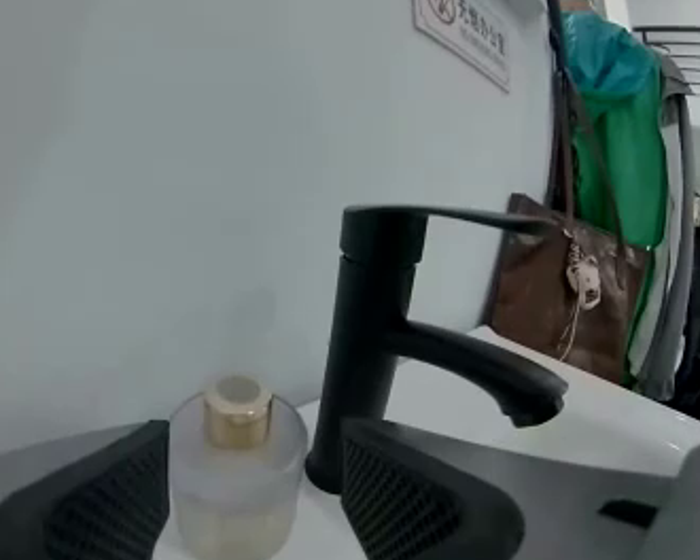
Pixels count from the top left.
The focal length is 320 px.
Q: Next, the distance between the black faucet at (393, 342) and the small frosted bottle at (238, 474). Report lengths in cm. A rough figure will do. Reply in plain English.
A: The distance of the black faucet at (393, 342) from the small frosted bottle at (238, 474) is about 9 centimeters.
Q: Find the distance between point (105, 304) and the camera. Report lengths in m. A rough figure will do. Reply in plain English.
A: The depth of point (105, 304) is 0.16 meters.
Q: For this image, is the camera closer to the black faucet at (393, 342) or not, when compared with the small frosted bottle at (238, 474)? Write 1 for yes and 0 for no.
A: 0
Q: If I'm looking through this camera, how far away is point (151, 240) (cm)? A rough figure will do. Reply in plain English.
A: Point (151, 240) is at a depth of 17 centimeters.
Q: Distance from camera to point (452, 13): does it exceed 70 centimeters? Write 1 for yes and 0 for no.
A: 0
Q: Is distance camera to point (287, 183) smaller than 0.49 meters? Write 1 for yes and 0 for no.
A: 1
